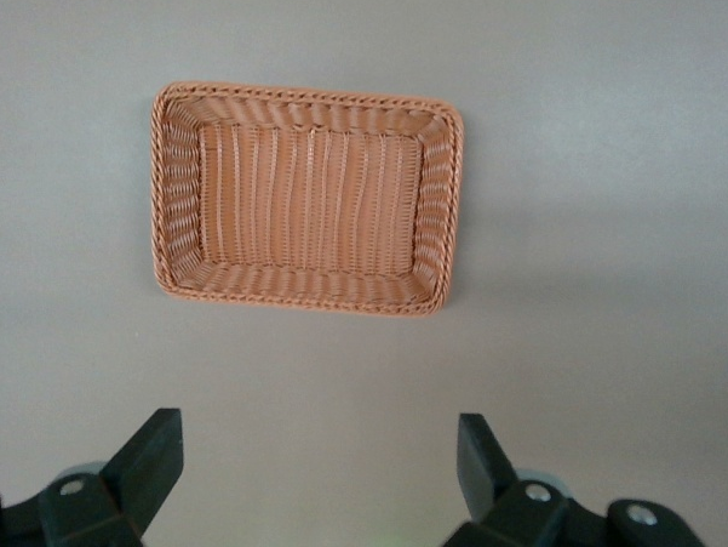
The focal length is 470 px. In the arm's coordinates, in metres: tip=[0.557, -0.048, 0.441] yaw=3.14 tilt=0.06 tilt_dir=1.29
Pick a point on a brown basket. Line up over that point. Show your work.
Brown basket: pixel (304, 92)
Where the gripper would land: (348, 260)
Error right in the image: about -0.041 m
Error up in the image: about 0.193 m
Image right, in the arm's axes = (cos(yaw), sin(yaw)) = (cos(3.14), sin(3.14)) = (-1.000, 0.002)
Image up, in the arm's axes = (-sin(yaw), cos(yaw)) = (-0.002, -1.000)
Move = error right * image right + error up * image up = -0.041 * (-1.000, 0.002) + 0.193 * (-0.002, -1.000) = (0.041, -0.193) m
Target = tip + move = (0.557, -0.048) + (0.041, -0.193) = (0.598, -0.241) m
Distance to move = sqrt(0.041^2 + (-0.193)^2) = 0.197 m
Lined up to begin with (within 0.02 m)? 0.197 >= 0.02, so no
